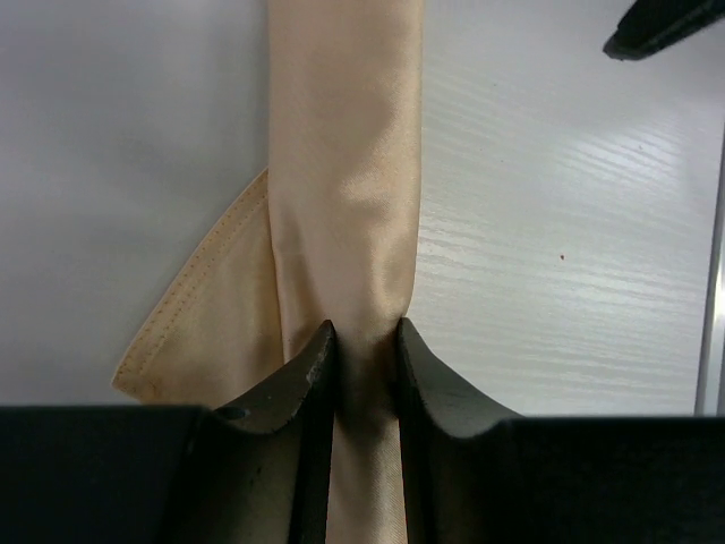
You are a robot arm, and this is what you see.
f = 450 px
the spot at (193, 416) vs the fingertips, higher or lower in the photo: lower
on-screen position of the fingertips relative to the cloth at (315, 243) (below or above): below
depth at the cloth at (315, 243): 6 inches
